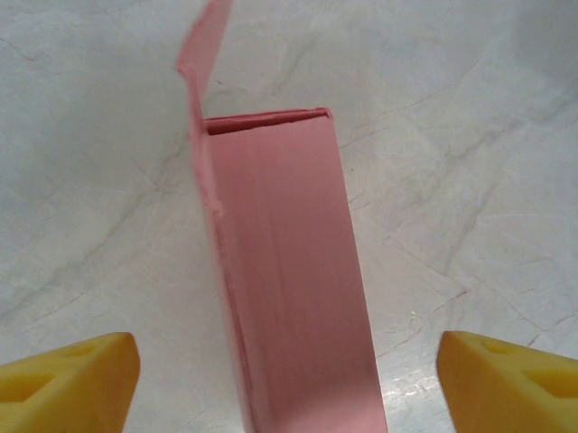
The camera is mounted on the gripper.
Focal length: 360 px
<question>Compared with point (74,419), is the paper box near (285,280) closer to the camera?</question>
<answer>no</answer>
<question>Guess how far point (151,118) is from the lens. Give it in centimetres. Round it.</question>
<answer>~20 centimetres</answer>
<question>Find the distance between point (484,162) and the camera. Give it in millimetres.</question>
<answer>~217 millimetres</answer>
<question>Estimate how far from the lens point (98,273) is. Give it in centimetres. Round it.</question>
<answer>~19 centimetres</answer>
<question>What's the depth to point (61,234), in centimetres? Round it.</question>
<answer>~19 centimetres</answer>
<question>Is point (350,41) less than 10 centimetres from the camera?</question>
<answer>no</answer>
